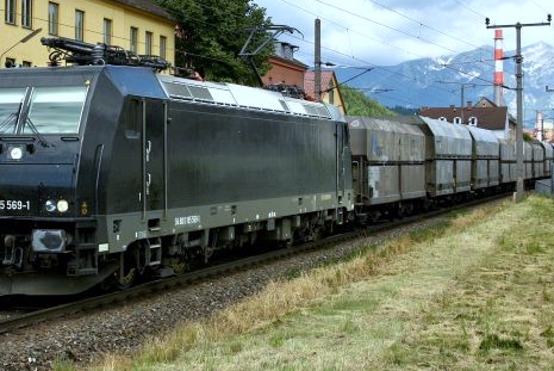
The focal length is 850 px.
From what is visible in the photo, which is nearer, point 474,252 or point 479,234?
point 474,252

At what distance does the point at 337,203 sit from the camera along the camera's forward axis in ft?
74.3

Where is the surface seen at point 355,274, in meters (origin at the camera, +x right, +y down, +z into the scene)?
(1.35, 1.54, 14.97)

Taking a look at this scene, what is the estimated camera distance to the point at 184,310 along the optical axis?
40.5ft

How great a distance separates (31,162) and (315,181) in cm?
1030

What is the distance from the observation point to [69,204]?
11.1 meters

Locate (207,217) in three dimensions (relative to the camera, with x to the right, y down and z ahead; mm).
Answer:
(-1227, 571, 15019)

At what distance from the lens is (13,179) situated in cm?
1135

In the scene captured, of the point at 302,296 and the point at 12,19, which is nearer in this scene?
the point at 302,296

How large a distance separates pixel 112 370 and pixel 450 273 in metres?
7.81

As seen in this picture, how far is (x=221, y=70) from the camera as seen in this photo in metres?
49.2

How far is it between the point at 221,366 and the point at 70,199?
413cm

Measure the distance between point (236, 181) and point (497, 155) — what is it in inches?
1351

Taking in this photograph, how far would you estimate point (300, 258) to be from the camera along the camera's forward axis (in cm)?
1899

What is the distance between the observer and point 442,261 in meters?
16.2

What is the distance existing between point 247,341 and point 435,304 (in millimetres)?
3215

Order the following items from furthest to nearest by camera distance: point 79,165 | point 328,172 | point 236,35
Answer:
1. point 236,35
2. point 328,172
3. point 79,165

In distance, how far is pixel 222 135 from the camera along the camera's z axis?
50.6 feet

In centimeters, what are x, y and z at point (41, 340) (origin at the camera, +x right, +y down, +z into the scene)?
(-281, 185, 999)

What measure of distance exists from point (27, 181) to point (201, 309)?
322 cm

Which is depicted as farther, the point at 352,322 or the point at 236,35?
the point at 236,35

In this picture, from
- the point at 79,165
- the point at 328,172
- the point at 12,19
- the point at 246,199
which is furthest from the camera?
the point at 12,19

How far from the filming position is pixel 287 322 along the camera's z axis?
10474 mm
